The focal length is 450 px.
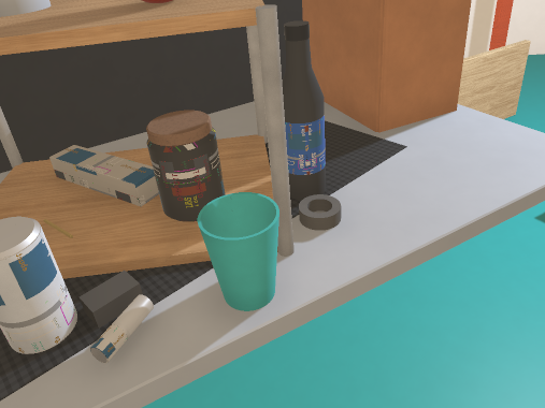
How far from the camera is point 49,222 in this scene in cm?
59.1

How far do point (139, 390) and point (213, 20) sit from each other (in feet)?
1.092

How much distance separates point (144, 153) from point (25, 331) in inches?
15.72

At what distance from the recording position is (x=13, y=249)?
1.235 ft

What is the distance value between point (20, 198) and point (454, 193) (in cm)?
62.4

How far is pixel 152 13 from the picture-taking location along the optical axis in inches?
16.07

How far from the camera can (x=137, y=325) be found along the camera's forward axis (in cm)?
44.5

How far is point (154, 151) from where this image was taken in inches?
20.63

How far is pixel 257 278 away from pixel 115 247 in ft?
0.681

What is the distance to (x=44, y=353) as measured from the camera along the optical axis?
17.16 inches

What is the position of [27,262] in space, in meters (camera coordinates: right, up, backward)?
(-0.214, -0.051, -0.387)

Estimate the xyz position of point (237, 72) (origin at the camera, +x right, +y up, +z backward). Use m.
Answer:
(-0.093, 0.344, -1.148)

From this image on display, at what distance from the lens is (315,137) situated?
57.6 cm

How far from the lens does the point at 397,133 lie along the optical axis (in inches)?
30.48
